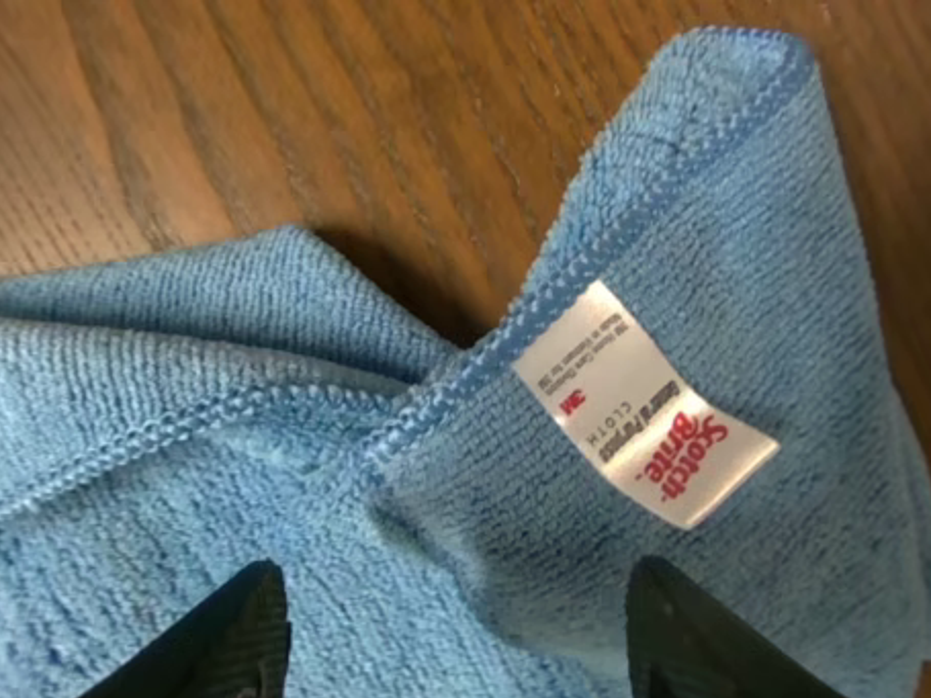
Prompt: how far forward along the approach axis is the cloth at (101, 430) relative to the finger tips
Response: roughly 2.5 cm

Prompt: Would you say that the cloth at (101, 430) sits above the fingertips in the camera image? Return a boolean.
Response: true

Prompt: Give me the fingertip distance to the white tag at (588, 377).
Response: roughly 4.9 cm

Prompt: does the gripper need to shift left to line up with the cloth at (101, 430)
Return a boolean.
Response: true

